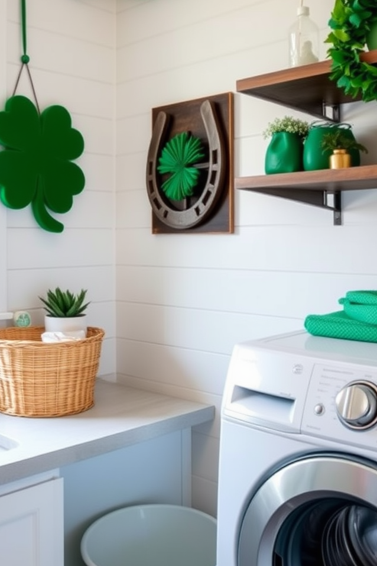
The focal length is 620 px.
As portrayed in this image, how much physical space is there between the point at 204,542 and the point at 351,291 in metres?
0.98

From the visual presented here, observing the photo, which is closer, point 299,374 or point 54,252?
point 299,374

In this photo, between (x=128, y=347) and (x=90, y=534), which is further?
(x=128, y=347)

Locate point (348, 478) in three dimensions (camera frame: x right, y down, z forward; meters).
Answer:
(0.31, 0.37, 1.22)

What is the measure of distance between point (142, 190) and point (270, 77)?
916 mm

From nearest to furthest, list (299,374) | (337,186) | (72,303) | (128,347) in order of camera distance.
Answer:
(299,374) → (337,186) → (72,303) → (128,347)

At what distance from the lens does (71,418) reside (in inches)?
75.0

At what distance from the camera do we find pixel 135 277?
8.03 ft

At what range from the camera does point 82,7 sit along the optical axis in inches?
92.2

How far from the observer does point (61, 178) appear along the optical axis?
225 centimetres

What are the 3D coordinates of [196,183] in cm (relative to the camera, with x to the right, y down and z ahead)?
(3, -35, 215)

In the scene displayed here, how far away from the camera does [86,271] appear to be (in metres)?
2.41

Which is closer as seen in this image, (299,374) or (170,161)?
(299,374)

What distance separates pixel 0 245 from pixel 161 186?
62 cm

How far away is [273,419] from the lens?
1374 millimetres

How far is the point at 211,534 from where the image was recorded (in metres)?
2.08

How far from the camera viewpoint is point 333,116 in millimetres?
1826

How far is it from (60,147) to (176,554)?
1477 millimetres

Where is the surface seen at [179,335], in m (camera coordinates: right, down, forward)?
(-0.04, 0.19, 2.29)

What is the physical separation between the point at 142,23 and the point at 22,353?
1.37 metres

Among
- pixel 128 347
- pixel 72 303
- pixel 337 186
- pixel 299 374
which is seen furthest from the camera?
pixel 128 347

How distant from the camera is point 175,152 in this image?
2197 mm

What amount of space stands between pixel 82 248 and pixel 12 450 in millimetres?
985
